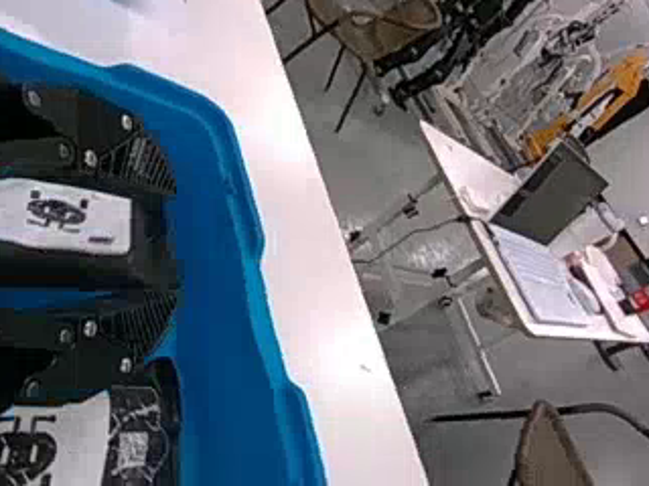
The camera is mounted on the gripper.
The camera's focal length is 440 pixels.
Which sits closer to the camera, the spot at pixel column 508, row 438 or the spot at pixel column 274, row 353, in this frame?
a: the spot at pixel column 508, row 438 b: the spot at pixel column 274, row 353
b: the spot at pixel column 274, row 353

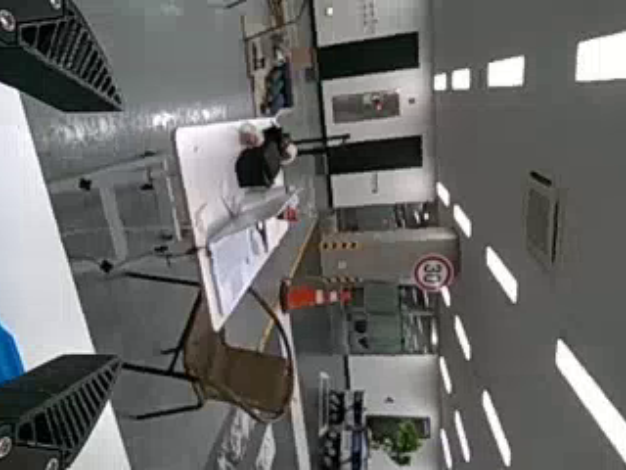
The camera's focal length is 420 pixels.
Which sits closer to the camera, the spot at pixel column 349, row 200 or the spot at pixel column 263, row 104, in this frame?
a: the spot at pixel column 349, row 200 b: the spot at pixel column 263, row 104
b: the spot at pixel column 263, row 104

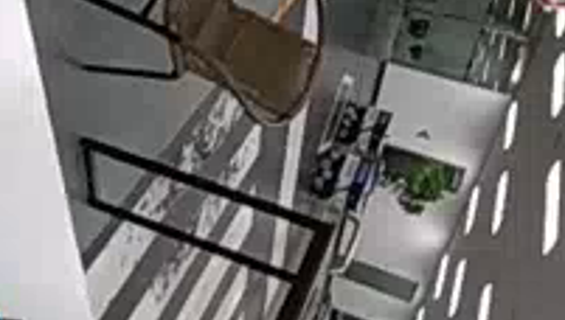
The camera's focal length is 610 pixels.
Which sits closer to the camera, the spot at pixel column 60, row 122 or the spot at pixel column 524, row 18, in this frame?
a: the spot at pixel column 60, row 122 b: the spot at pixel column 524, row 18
a: the spot at pixel column 60, row 122

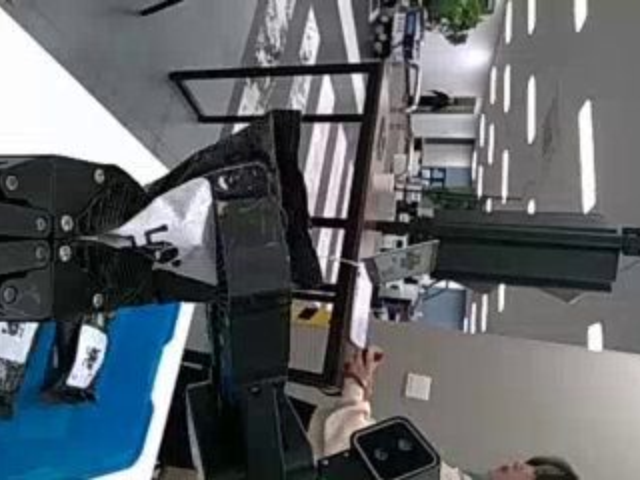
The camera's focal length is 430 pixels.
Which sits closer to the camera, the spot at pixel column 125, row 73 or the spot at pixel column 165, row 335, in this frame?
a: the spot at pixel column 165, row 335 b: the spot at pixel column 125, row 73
a: the spot at pixel column 165, row 335

